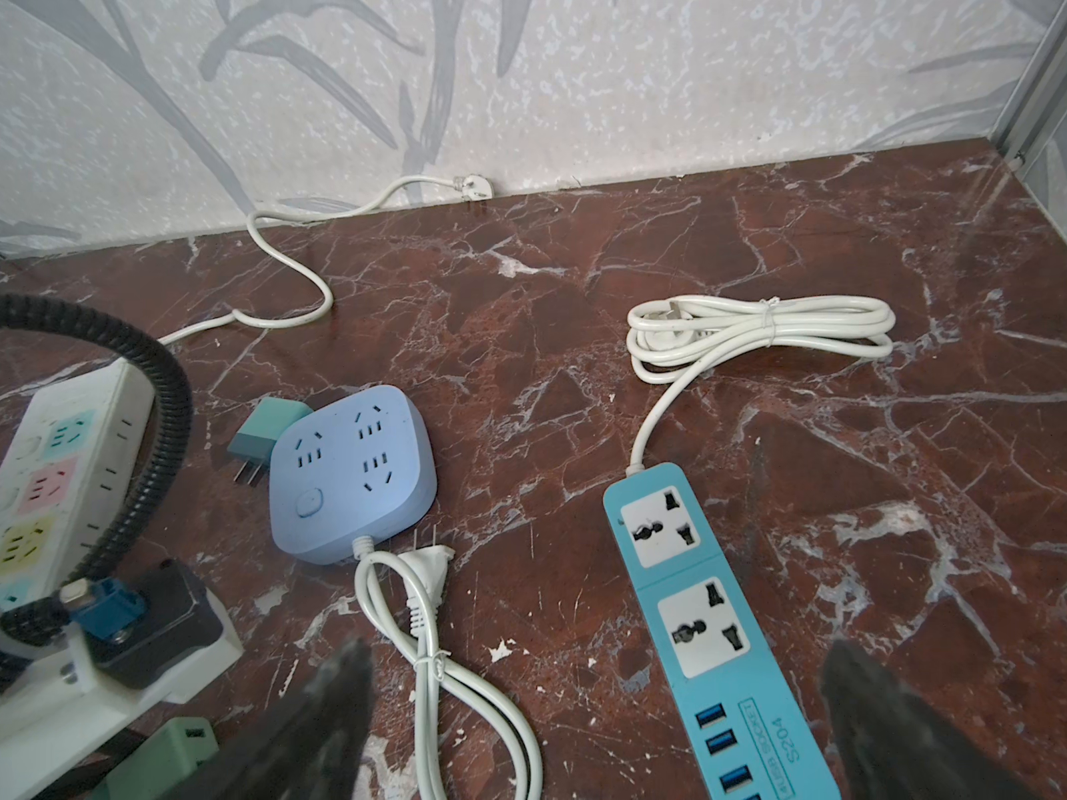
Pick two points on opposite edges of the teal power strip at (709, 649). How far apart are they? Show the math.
Physical size ≈ 4.9 cm
Opposite edges: (664, 671), (758, 626)
Size in the image = √((758 - 664)² + (671 - 626)²) = 104 px
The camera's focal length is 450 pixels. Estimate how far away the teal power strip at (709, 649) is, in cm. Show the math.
Depth = focal length · physical size / size in the image = 450 · 4.9 / 104 = 21.2 cm
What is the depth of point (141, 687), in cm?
17.3
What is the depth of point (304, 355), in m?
0.395
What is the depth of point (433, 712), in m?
0.234
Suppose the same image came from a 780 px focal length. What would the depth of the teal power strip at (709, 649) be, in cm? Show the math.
Depth = focal length · physical size / size in the image = 780 · 4.9 / 104 = 36.8 cm
